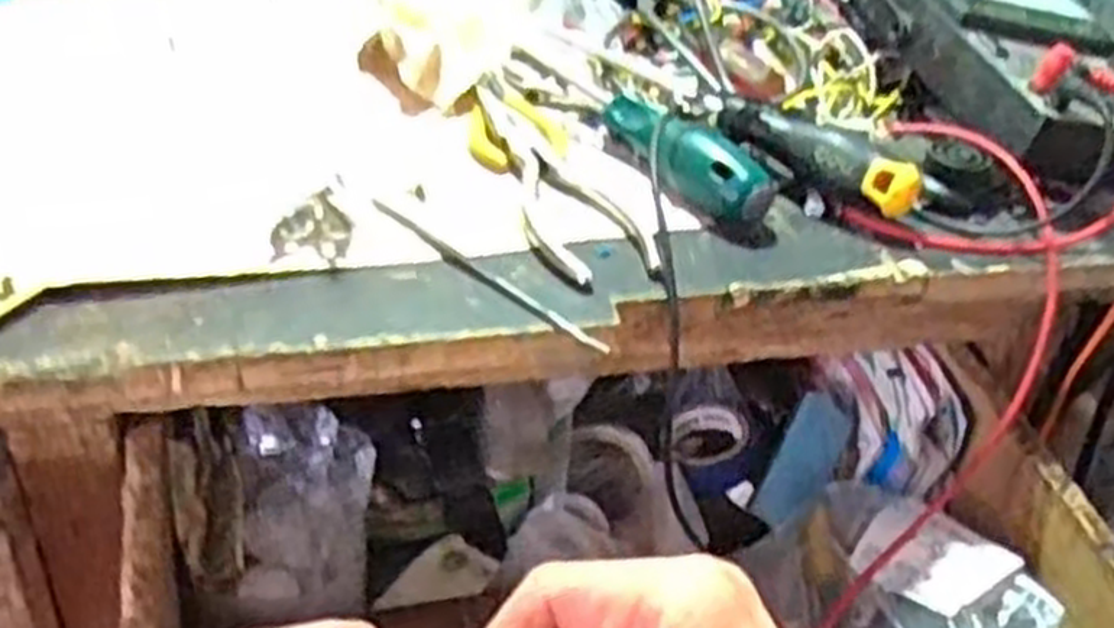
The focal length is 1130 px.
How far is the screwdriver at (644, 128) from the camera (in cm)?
51.5
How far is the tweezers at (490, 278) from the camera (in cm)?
43.2
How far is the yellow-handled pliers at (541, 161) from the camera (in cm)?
48.8
